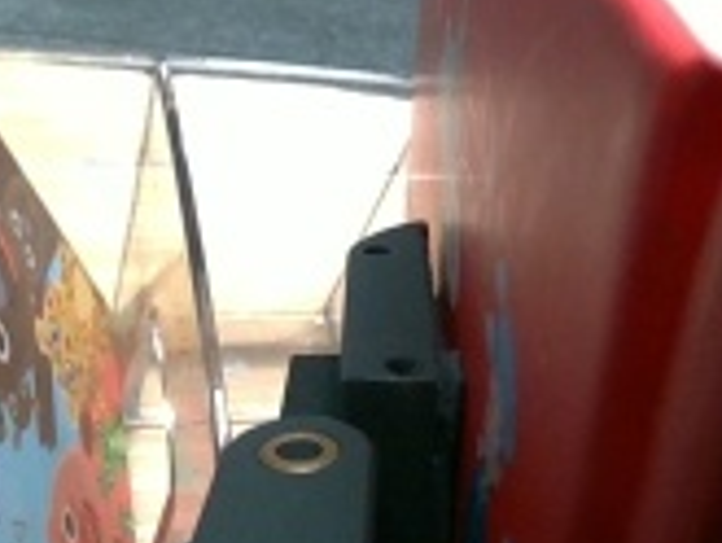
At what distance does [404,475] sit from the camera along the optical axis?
93mm

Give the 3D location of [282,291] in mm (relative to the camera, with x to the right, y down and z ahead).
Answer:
(-29, 7, 354)

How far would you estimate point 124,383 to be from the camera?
31.7cm

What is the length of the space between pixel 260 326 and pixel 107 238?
8.2 cm

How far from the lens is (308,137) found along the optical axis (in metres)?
0.289

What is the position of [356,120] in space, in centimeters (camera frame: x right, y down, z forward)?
(-0.1, -4.5, 28.7)

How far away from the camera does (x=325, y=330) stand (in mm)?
367

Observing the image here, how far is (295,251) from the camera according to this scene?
33.7cm

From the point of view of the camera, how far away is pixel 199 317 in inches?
7.94

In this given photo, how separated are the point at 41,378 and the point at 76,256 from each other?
6.5 cm

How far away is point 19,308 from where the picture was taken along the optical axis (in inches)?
8.95

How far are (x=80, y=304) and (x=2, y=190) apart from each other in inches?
2.36

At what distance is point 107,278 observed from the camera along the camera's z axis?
31.1 cm

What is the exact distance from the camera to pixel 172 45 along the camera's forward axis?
1439 mm

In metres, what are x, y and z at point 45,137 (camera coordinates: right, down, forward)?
(-0.085, -0.036, 0.263)
